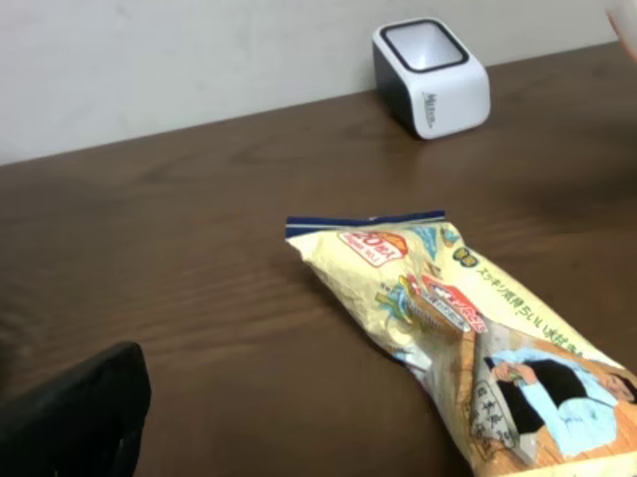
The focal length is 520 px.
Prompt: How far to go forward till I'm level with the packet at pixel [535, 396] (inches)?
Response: For the fingertips to be even with the packet at pixel [535, 396], the arm must advance 3.0 inches.

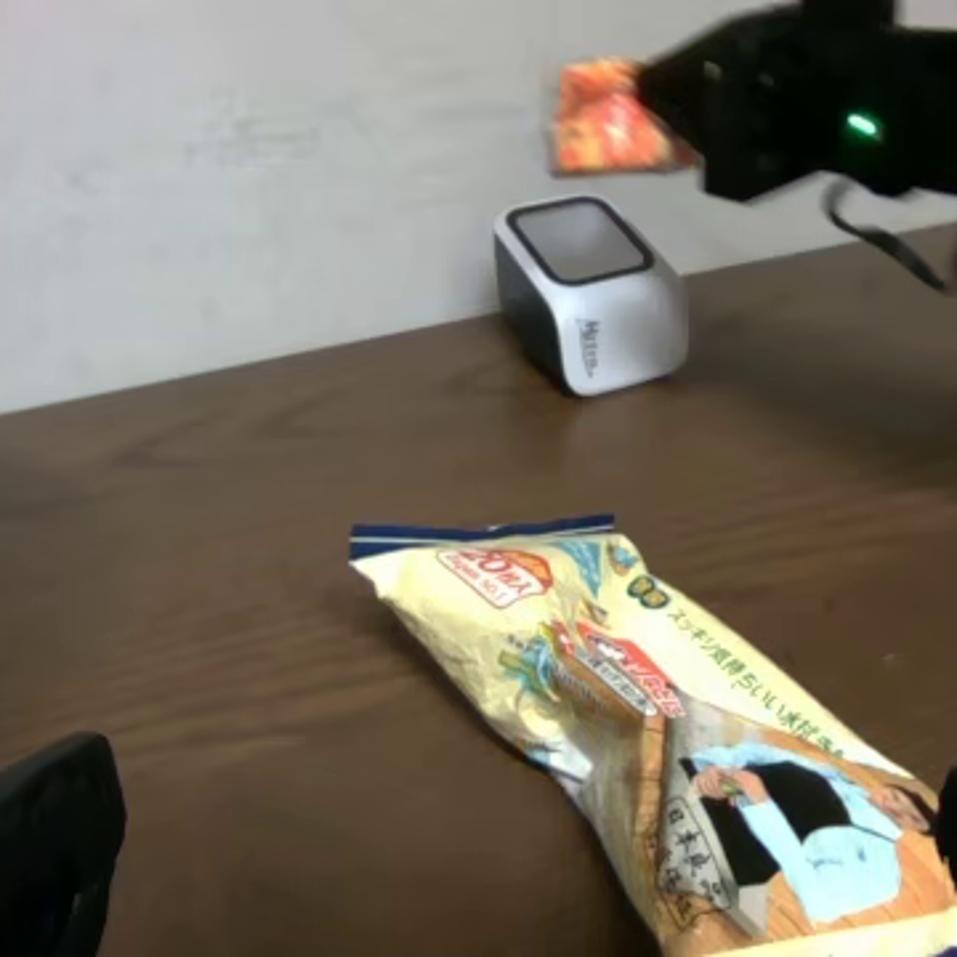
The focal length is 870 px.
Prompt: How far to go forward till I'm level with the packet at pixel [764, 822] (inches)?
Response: For the fingertips to be even with the packet at pixel [764, 822], the arm must advance 3.0 inches.

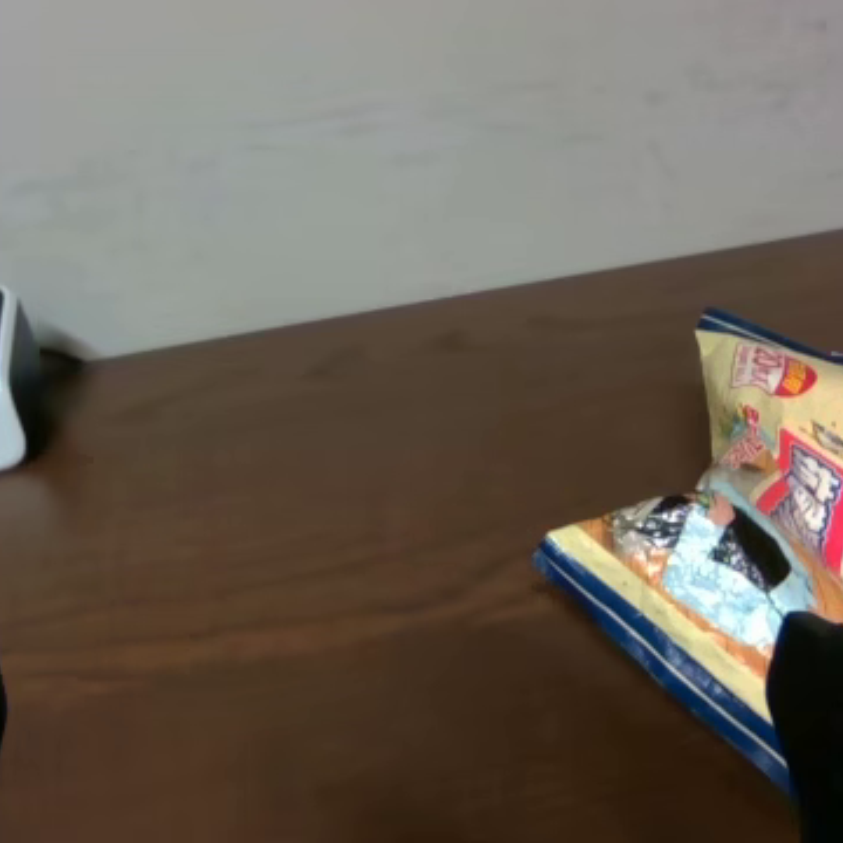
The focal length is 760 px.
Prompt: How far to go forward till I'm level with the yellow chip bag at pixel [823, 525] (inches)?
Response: For the fingertips to be even with the yellow chip bag at pixel [823, 525], the arm must advance 7.5 inches.

